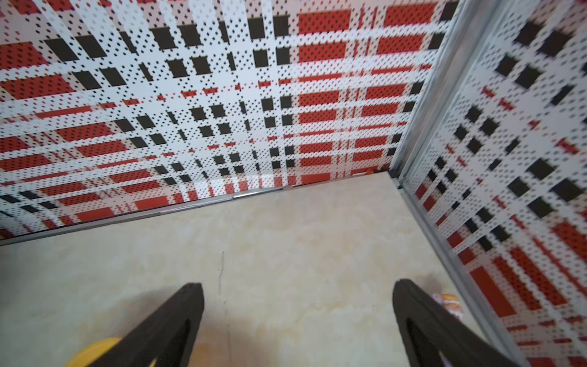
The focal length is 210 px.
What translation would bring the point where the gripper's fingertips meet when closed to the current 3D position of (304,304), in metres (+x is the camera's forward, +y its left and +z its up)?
(0.216, -0.015, -0.124)

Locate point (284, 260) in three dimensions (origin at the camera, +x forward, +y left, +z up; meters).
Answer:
(0.353, 0.017, -0.127)

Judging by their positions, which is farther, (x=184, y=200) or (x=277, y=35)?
(x=184, y=200)

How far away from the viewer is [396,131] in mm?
417

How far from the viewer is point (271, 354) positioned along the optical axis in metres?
0.277

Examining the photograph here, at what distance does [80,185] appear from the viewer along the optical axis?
1.224 ft

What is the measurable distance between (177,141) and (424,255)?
1.510 feet

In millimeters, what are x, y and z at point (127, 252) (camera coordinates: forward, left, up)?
(373, 304, -122)

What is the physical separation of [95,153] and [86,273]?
0.631 ft

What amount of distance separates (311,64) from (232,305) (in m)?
0.358

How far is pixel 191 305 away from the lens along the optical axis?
0.088 metres

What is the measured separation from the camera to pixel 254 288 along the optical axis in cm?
32.7

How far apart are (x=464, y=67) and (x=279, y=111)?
0.927 feet

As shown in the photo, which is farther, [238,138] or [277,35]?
[238,138]

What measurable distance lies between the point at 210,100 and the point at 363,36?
237 mm

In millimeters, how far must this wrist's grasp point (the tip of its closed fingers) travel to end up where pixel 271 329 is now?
249

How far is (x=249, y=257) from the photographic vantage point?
1.175 feet

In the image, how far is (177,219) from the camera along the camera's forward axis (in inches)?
16.38

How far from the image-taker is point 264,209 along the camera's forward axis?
1.381 feet

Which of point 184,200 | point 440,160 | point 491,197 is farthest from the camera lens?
point 184,200

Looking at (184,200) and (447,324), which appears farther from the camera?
(184,200)

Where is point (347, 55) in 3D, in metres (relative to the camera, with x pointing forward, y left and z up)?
(0.300, -0.078, 0.171)

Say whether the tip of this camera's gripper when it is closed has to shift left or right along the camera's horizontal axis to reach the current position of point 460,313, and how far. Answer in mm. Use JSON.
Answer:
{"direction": "right", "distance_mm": 213}

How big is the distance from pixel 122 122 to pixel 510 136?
1.799 feet

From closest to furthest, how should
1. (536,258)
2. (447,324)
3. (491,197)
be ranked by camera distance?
1. (447,324)
2. (536,258)
3. (491,197)

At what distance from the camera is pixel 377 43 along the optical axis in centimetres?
29.5

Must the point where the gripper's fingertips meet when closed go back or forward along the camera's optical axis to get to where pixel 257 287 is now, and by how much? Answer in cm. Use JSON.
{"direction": "forward", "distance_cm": 23.2}
